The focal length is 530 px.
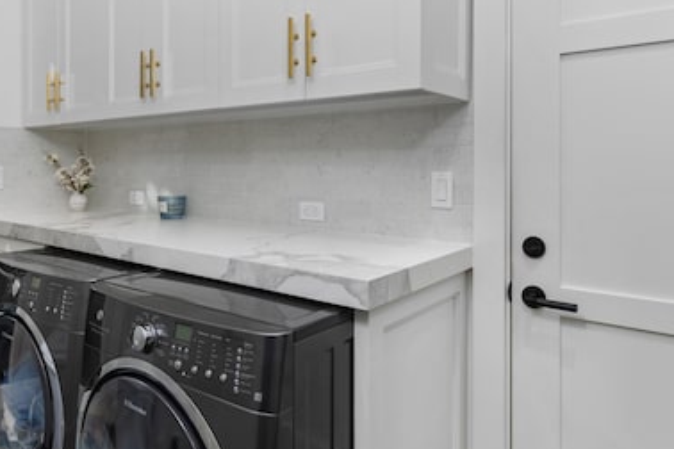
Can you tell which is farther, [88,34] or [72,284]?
[88,34]

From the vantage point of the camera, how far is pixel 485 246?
5.08 ft

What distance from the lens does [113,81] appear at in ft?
6.79

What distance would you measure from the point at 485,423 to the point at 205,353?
35.2 inches

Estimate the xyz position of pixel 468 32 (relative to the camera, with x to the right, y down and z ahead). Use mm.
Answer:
(375, -556, 1502)

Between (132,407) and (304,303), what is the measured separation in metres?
0.48

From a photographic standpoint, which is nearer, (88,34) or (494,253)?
(494,253)

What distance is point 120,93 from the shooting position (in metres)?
2.05

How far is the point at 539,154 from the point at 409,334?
23.5 inches

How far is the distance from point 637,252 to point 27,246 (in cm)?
221

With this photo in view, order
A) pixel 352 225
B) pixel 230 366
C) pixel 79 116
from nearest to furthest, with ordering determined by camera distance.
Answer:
pixel 230 366 → pixel 352 225 → pixel 79 116

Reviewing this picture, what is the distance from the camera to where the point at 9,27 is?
94.7 inches

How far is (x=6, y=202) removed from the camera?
2453 mm

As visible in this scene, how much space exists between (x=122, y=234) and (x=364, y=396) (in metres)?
1.04

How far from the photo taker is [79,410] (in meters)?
1.38

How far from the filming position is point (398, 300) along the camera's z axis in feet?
4.15

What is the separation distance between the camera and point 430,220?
167 cm

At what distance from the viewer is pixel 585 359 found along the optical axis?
56.9 inches

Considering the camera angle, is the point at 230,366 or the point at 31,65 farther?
the point at 31,65

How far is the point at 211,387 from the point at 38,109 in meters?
1.97

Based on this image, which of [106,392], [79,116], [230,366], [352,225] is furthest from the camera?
[79,116]

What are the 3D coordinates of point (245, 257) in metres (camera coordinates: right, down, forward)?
(-0.24, 0.08, 1.35)

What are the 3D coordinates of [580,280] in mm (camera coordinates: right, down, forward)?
(626, 139, 1435)
